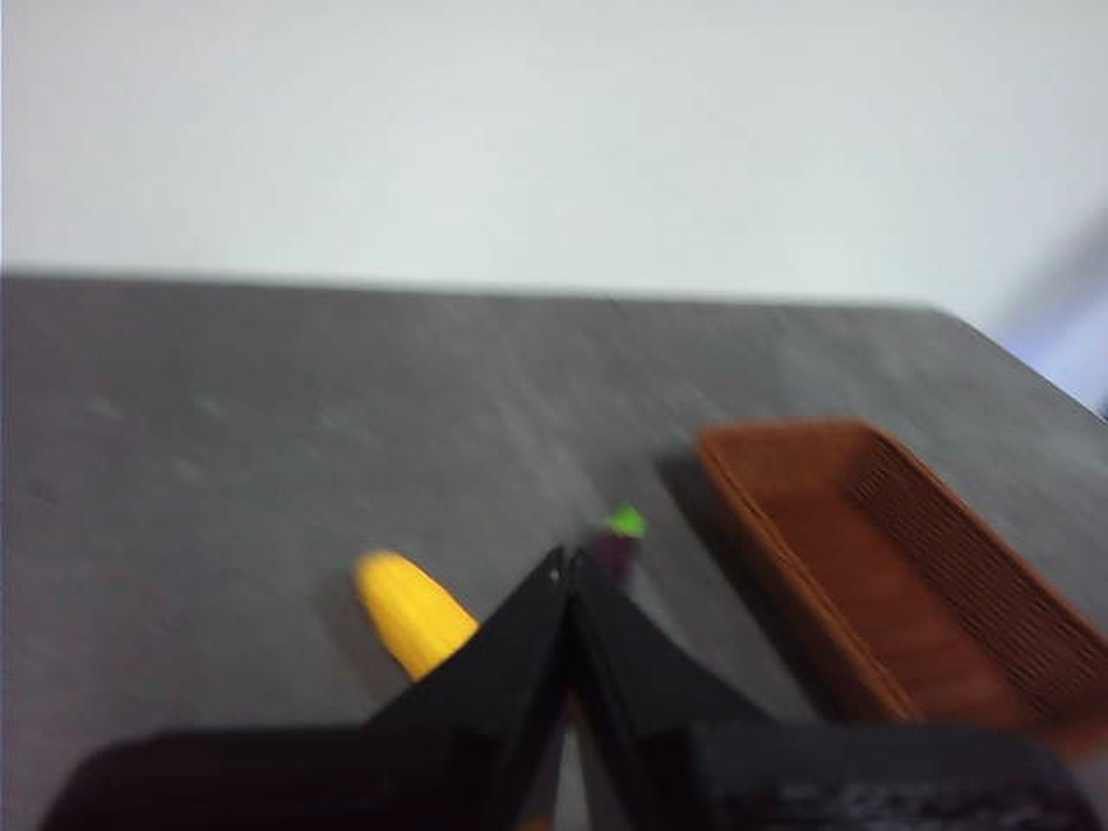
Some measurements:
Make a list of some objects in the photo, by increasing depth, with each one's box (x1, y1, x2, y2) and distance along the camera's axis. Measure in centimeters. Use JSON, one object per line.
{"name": "yellow corn", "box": [355, 551, 478, 680], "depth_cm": 41.8}
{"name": "brown tray", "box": [699, 421, 1108, 755], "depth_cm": 57.1}

